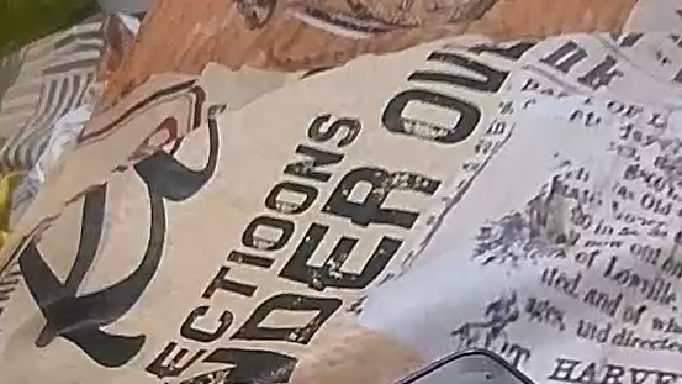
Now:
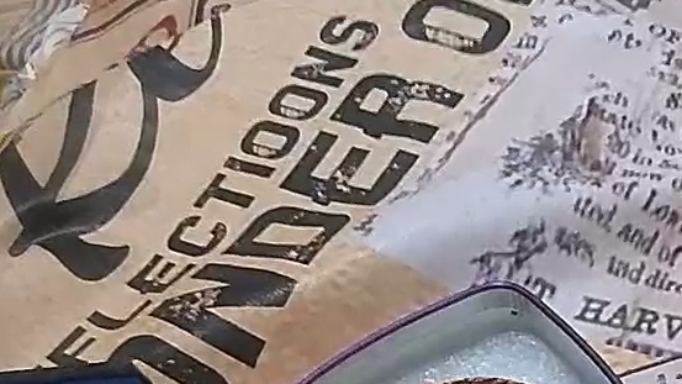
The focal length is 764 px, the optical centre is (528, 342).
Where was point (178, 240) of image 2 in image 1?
[189, 328]
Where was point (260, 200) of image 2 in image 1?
[262, 289]
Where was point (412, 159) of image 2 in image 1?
[396, 245]
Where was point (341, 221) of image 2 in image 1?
[334, 304]
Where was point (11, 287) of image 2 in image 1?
[41, 374]
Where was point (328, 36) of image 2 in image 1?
[315, 134]
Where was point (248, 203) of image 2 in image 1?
[251, 292]
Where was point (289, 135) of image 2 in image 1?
[284, 228]
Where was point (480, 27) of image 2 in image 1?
[453, 117]
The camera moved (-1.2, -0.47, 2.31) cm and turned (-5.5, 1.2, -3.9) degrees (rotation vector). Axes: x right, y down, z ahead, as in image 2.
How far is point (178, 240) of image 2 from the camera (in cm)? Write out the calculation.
In image 1: (189, 328)
Lens distortion: too large to triangulate
Estimated depth: about 23.5 cm
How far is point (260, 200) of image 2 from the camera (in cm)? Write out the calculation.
In image 1: (262, 289)
Lens distortion: too large to triangulate
Estimated depth: about 23.9 cm
